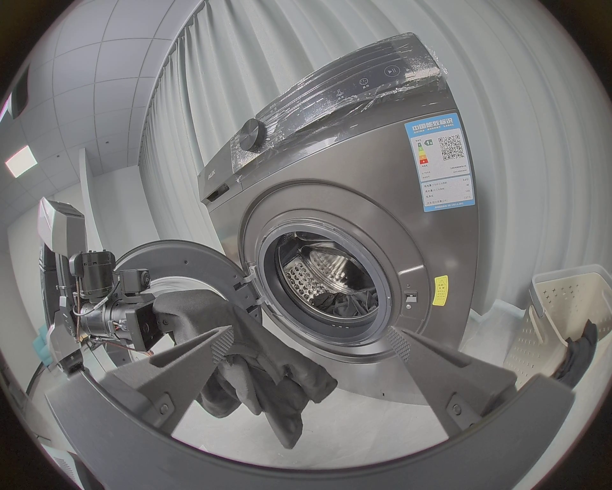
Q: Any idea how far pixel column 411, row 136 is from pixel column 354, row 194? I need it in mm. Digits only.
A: 106
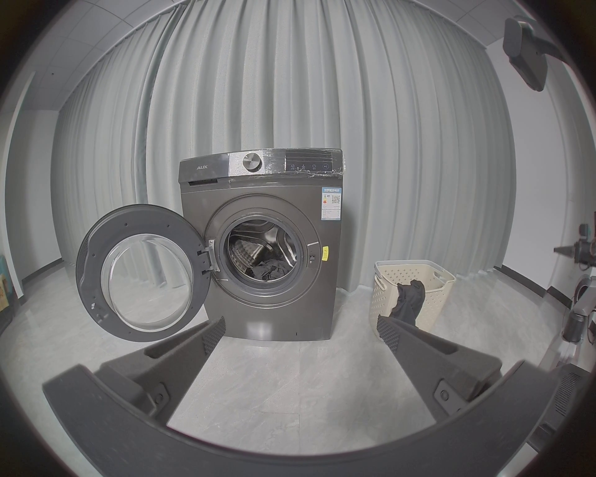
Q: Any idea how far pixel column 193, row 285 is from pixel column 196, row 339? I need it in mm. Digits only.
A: 555
